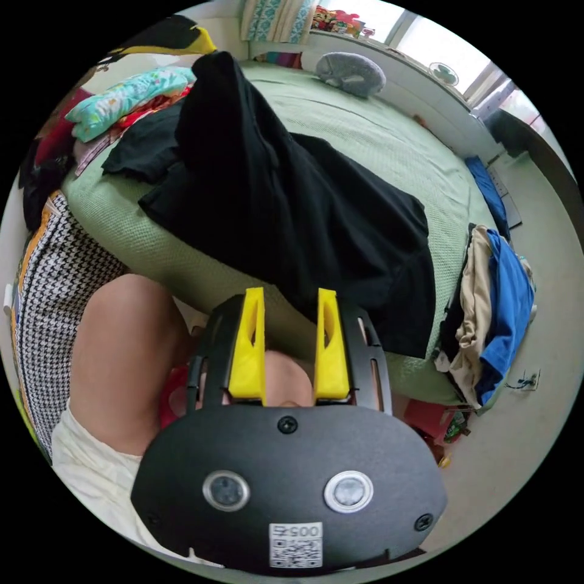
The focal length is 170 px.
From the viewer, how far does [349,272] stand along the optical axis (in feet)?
0.734

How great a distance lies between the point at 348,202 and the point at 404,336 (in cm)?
22.3

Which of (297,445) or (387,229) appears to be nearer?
(297,445)

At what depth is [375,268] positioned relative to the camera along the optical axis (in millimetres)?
228

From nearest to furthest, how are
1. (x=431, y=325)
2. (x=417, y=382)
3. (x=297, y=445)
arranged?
(x=297, y=445)
(x=431, y=325)
(x=417, y=382)

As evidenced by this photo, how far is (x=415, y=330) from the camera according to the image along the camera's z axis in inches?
8.17

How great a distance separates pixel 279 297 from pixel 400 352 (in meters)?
0.195

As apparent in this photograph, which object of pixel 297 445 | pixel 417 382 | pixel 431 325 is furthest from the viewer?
pixel 417 382

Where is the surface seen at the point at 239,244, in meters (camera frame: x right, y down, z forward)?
(-0.072, -0.068, 0.217)

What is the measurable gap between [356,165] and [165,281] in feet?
1.309

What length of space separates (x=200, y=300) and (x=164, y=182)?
0.233 meters

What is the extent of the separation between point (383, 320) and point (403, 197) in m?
0.236

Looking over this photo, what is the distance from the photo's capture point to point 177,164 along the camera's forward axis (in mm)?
221

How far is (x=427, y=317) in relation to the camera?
0.207 meters

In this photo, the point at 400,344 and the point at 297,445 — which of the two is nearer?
the point at 297,445

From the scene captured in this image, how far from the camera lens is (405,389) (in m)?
0.260

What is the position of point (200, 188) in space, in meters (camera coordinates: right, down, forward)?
(-0.152, -0.174, 0.221)

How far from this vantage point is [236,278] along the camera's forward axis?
0.221 meters

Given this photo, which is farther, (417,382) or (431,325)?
(417,382)

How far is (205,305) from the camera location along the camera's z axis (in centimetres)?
25.3

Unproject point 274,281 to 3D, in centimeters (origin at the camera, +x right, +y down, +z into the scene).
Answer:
(-2.4, -1.7, 21.8)

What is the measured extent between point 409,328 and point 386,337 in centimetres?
3.8

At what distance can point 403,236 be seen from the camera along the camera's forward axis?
22.7cm
